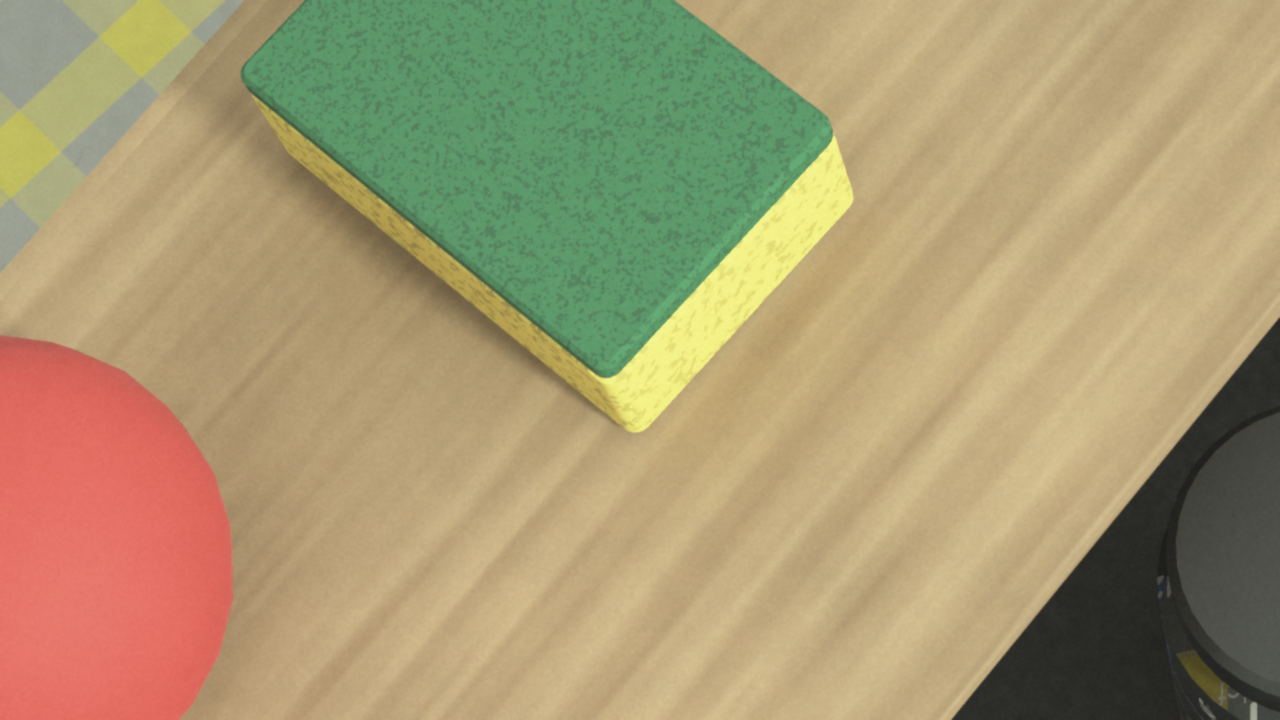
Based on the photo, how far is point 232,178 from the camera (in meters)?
0.741

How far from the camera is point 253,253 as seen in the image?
734mm

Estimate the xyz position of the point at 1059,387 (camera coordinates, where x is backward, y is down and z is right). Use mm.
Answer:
(-694, 5, 76)

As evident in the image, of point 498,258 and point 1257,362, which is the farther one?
point 1257,362

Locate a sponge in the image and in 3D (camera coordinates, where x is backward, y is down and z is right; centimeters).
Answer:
(564,169), at (-68.9, -3.4, -1.4)

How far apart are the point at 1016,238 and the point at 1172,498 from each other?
0.502 ft

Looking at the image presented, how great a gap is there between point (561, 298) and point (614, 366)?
0.053ft

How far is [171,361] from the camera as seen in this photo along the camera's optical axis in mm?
729

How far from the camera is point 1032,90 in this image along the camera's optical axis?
28.22 inches

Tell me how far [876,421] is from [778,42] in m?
0.080

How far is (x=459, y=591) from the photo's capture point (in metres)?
0.701

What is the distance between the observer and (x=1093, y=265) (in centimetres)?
70.2

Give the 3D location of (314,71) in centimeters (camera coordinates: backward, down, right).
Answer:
(-70.6, -5.3, -6.0)

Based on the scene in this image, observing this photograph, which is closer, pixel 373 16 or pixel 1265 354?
pixel 373 16

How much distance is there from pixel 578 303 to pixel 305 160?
3.07 inches

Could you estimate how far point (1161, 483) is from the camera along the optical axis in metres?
0.844

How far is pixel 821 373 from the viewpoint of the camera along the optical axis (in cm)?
70.4

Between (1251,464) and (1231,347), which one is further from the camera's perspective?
(1251,464)
